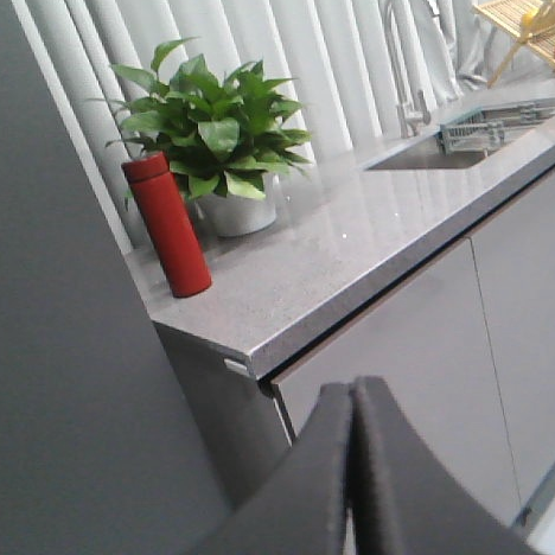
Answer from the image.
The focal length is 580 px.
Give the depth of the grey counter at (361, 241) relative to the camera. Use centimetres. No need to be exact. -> 99
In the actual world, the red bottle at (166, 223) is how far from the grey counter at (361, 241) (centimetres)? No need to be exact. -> 32
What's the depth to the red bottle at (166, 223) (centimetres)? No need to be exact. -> 90
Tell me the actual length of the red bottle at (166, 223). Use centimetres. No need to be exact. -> 23
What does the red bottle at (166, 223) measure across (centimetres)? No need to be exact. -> 6
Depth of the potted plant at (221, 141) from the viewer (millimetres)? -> 1001
